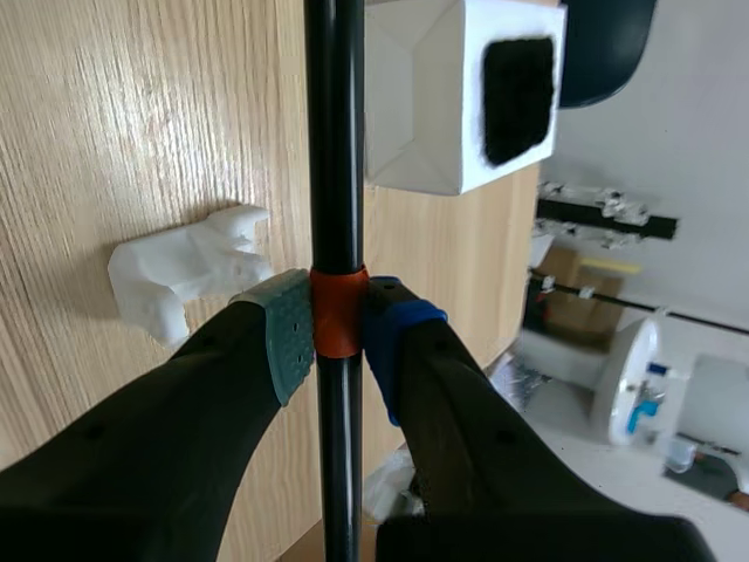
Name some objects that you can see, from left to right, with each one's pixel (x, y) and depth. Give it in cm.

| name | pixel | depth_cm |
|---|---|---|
| white plastic part | [152, 278] | 20.4 |
| white box | [424, 57] | 27.0 |
| clear plastic bag | [509, 375] | 210.0 |
| cardboard box | [571, 319] | 227.9 |
| black chair | [606, 40] | 54.6 |
| white plastic part | [633, 348] | 188.6 |

